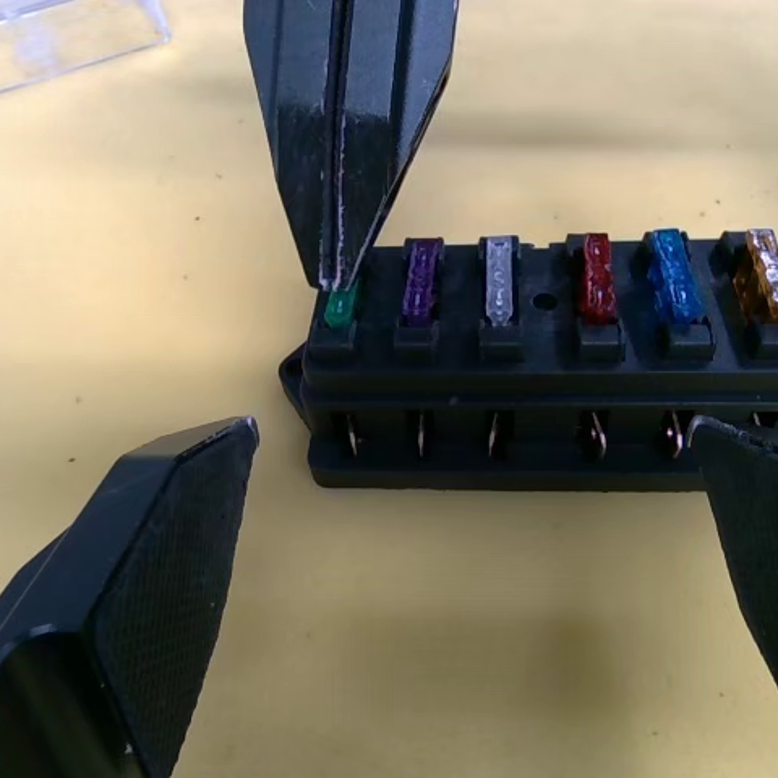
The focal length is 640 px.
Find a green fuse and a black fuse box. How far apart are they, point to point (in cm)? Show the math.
Green fuse: at (339, 315), depth ≈ 11.6 cm
Black fuse box: at (548, 401), depth ≈ 11.6 cm
Gap in the image plane ≈ 4.1 cm
Depth gap = 11.6 − 11.6 = 0.0 cm
Distance = √(gap in the image plane² + depth gap²) = √(4.1² + 0.0²) = 4.1 cm
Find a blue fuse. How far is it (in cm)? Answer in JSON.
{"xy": [678, 303], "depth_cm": 11.3}
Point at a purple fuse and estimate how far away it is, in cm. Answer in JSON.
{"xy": [425, 250], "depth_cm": 12.2}
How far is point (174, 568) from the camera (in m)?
0.071
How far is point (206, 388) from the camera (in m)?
0.149
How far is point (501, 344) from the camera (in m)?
0.112
